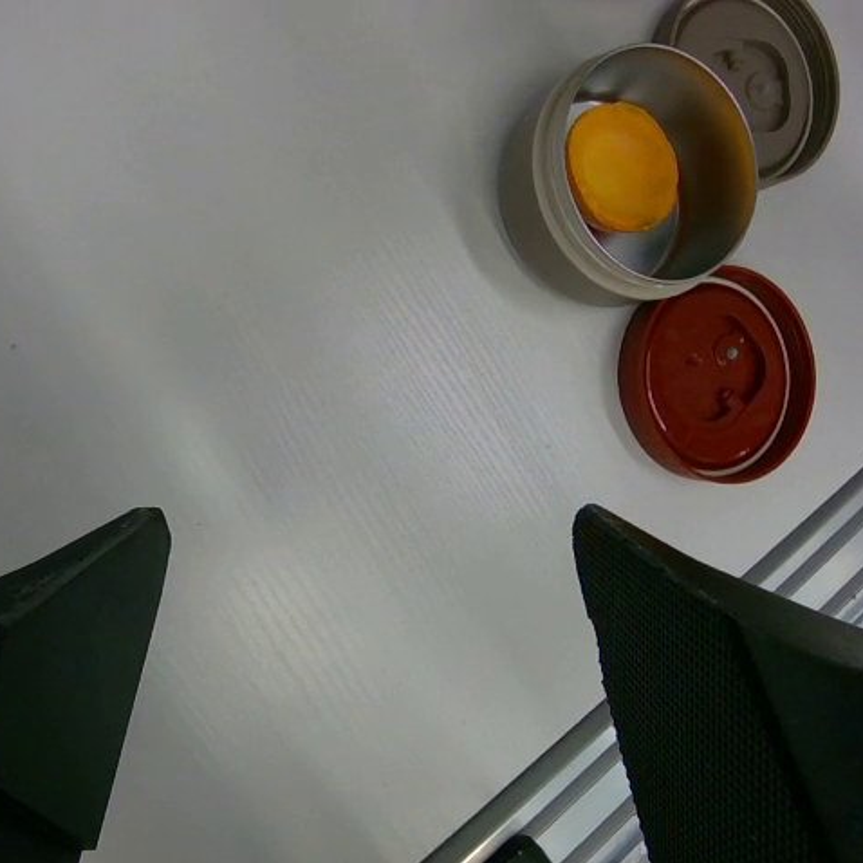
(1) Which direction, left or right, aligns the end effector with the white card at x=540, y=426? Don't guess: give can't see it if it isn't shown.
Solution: can't see it
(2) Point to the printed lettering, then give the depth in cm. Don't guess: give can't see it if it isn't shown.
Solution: can't see it
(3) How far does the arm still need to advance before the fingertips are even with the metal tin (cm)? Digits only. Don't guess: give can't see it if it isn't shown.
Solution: 20.3
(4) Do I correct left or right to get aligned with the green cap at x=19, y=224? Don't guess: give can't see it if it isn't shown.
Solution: can't see it
